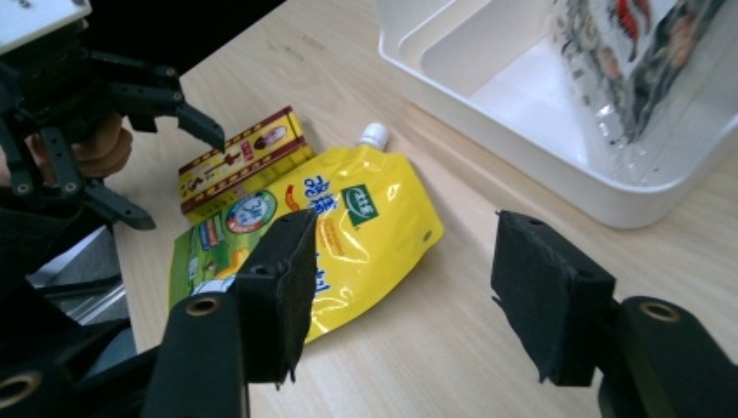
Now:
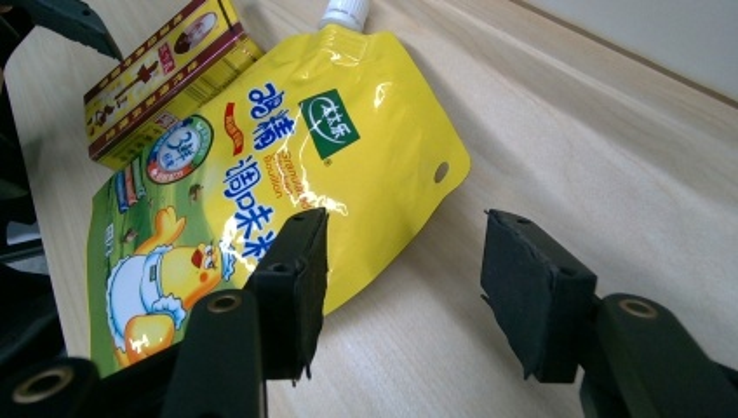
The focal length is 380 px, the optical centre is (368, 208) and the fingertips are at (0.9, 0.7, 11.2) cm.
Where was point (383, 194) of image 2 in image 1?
[391, 248]
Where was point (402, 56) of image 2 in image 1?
[408, 169]
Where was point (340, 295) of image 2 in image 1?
[355, 311]
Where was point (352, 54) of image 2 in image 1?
[377, 164]
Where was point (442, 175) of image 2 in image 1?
[428, 237]
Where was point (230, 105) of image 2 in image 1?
[290, 186]
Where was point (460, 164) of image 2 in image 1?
[438, 231]
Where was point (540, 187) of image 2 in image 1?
[486, 253]
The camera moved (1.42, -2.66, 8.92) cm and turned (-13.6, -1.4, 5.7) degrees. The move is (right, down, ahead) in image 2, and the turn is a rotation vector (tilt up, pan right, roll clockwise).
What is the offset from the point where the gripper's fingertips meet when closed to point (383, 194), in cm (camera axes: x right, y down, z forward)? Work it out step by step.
In image 1: (391, 248)
Lens distortion: small
With the camera's turn undone = (391, 248) rotated by (13.6, 1.4, -5.7) degrees = (400, 155)
Parallax in y = 155 - 194 = -39 px
Pixels from centre = 155 - 208 = -53 px
Depth = (focal length * move down - pixels from centre * move ahead) / parallax = (380 * (-2.66) - (-53) * 8.92) / (-39) = (-1010.8 - (-472.76)) / (-39) = -538.04 / (-39) = 13.8 cm
Right of the camera = (x - centre x) * depth / focal length = (383 - 368) * 13.8 / 380 = 0.5 cm
Down from the camera = (y - centre y) * depth / focal length = (194 - 208) * 13.8 / 380 = -0.5 cm
From the fingertips = (right, down, depth) - fingertips = (0.5, -0.5, 13.8) - (0.9, 0.7, 11.2) = (-0.4, -1.2, 2.6) cm
Is that point where the fingertips would close? no
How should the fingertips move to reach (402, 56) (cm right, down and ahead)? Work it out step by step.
In image 1: (408, 169)
Lens distortion: small, but the shift is too small to rely on once the turn is undone
Depth: about 16.2 cm
Right of the camera = (x - centre x) * depth / focal length = (402 - 368) * 16.2 / 380 = 1.4 cm
Down from the camera = (y - centre y) * depth / focal length = (56 - 208) * 16.2 / 380 = -6.5 cm
From the fingertips = (right, down, depth) - fingertips = (1.4, -6.5, 16.2) - (0.9, 0.7, 11.2) = (0.5, -7.2, 5.0) cm
Is that point where the fingertips would close? no
